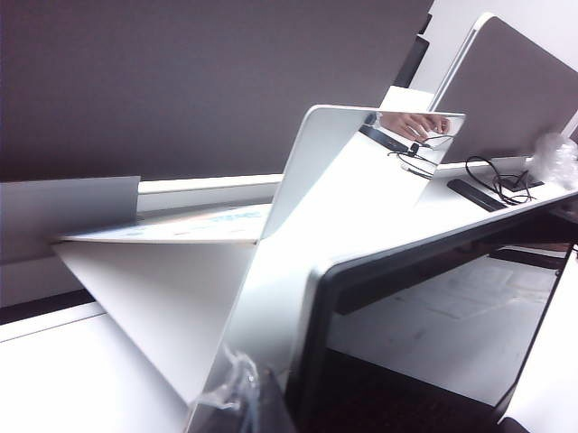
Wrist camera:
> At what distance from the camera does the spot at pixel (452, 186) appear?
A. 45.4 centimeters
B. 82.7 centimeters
B
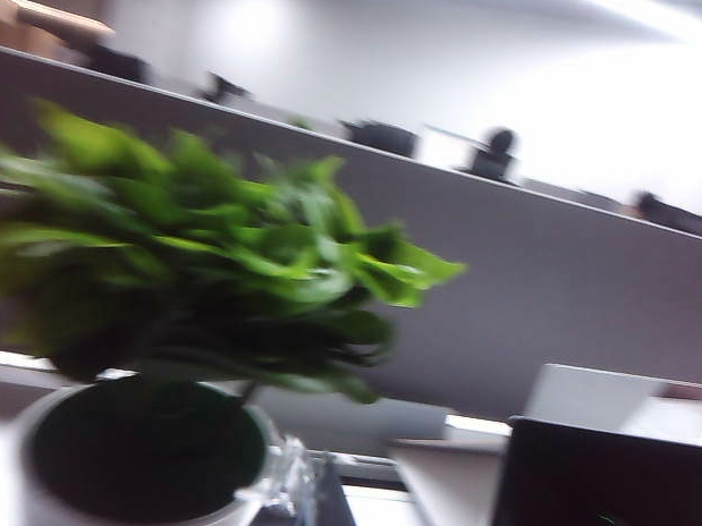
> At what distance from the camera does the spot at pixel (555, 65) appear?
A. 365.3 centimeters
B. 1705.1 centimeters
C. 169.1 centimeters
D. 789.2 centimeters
A
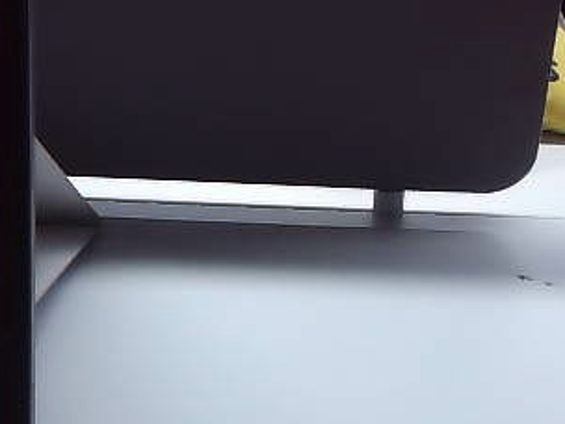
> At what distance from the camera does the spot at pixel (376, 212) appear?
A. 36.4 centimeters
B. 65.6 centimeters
B
